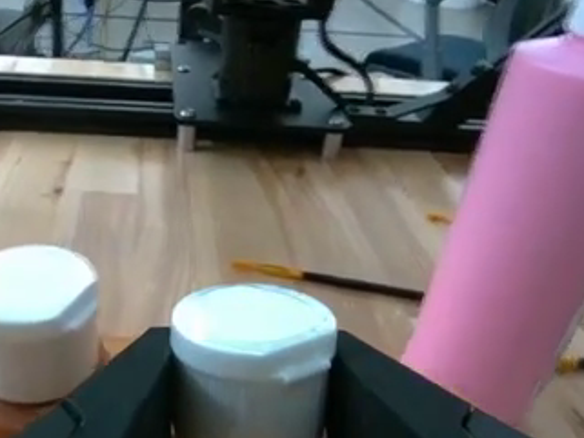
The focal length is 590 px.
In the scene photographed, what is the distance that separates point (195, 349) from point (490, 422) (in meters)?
0.04

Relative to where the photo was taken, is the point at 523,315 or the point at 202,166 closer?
the point at 523,315

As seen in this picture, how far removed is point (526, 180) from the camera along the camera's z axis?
0.19 meters

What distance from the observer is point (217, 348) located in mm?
83

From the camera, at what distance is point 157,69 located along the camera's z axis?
0.54 metres

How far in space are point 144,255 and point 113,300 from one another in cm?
4.1

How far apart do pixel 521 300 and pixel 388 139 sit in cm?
27.9

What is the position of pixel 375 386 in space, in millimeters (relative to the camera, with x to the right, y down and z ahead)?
(11, 23, 83)

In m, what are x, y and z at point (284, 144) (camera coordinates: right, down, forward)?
(-0.007, -0.054, 0.443)

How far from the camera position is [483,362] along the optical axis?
0.717 ft

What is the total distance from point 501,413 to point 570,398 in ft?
0.16

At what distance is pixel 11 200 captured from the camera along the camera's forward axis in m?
0.33

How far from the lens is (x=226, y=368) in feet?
0.27

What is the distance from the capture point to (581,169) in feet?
0.59

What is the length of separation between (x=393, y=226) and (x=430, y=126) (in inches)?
5.26

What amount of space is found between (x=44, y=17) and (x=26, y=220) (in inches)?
66.40

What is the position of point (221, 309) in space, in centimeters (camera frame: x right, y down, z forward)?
(-1.2, 1.5, 9.3)

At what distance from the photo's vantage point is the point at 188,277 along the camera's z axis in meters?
0.29

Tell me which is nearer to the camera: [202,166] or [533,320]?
[533,320]

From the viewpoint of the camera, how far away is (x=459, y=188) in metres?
0.43

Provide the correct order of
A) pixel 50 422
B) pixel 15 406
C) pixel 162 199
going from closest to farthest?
pixel 50 422
pixel 15 406
pixel 162 199

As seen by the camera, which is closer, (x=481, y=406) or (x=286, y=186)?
(x=481, y=406)

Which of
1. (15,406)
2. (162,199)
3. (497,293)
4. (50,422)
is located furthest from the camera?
(162,199)
